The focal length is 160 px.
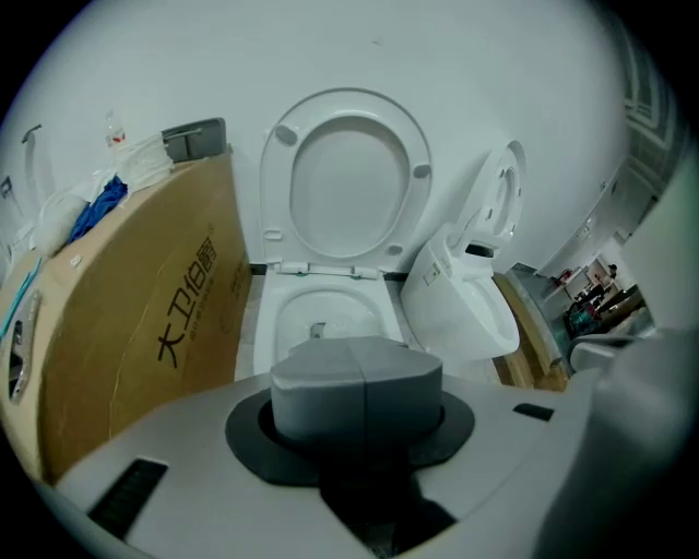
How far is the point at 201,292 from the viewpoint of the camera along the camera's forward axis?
347 mm

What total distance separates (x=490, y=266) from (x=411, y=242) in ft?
1.54

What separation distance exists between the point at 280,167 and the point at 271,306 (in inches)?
11.57

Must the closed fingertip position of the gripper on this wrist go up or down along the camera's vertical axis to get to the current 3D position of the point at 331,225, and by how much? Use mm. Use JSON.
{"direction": "up", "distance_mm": 179}

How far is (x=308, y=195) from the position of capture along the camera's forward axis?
0.993 feet

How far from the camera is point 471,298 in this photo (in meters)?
0.58

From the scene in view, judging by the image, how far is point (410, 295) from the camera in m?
0.89

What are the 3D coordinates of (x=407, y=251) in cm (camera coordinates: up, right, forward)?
(16.8, 32.1, 89.2)

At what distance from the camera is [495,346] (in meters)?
0.49

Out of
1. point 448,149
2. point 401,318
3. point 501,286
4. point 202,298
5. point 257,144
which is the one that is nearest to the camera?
point 202,298

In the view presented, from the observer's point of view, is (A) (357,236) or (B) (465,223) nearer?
(A) (357,236)

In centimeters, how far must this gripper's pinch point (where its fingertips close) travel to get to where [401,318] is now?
89.3

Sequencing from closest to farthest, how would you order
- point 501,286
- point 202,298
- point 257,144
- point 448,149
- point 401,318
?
1. point 202,298
2. point 257,144
3. point 448,149
4. point 401,318
5. point 501,286

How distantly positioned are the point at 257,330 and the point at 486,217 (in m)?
0.81

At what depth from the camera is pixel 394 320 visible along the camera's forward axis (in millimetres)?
437

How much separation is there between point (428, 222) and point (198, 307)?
37.27 inches

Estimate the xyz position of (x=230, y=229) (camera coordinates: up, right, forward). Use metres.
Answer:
(0.188, -0.435, 0.509)

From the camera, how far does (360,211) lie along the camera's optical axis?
1.137 feet

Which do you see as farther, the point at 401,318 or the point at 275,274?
the point at 401,318

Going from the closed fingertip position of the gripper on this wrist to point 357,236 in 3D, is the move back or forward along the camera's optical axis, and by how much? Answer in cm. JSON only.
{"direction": "forward", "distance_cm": 27.9}

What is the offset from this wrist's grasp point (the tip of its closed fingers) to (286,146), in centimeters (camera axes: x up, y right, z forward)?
(28.1, -11.6, 11.2)

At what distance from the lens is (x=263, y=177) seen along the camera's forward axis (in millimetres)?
249

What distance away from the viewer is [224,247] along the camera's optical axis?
1.549 ft

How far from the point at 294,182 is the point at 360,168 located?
0.13 m

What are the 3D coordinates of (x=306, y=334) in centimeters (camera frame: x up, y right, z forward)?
(-17.8, -14.8, 52.7)

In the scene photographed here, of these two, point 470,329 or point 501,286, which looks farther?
point 501,286

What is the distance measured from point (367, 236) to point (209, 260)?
0.44 metres
